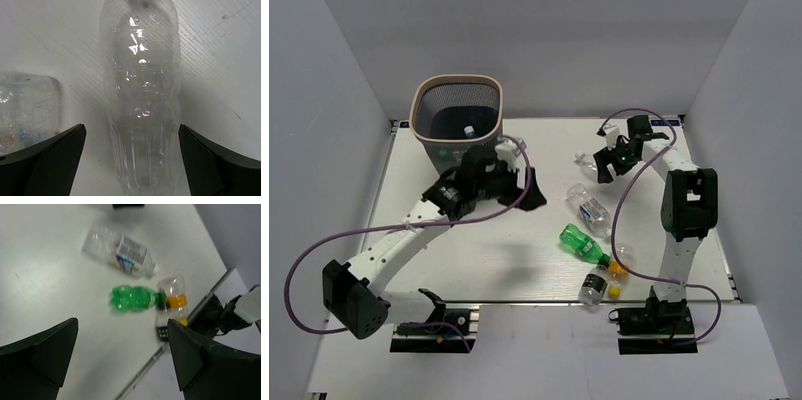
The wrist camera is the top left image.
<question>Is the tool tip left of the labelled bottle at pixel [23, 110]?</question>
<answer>No</answer>
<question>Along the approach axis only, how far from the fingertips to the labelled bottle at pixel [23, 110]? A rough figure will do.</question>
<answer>2 inches.</answer>
